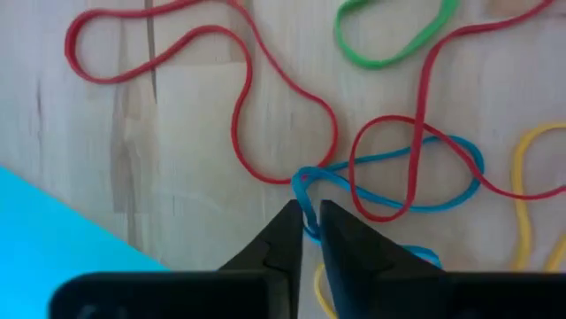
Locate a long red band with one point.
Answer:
[240, 116]

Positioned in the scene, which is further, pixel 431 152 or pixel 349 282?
pixel 431 152

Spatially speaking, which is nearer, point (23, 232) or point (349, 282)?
point (349, 282)

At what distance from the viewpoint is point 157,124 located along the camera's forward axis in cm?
12.3

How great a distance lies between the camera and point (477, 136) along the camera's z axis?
111mm

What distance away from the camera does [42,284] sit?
129 mm

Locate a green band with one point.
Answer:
(389,36)

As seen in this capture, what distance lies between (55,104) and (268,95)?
97mm

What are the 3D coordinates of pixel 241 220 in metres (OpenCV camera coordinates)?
(-0.019, 0.025, 0.123)

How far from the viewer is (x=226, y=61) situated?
0.389 ft

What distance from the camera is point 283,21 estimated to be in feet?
0.378

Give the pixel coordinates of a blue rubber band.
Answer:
[430,209]

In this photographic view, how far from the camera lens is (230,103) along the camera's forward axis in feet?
0.393

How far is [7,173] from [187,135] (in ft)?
0.286

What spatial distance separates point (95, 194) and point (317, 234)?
101 millimetres

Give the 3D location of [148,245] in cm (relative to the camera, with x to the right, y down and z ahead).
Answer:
(-6.2, 3.8, 12.8)

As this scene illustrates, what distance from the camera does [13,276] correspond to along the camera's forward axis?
0.130m

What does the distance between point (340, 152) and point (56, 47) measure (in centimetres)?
13.3

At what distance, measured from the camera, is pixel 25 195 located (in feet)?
0.423
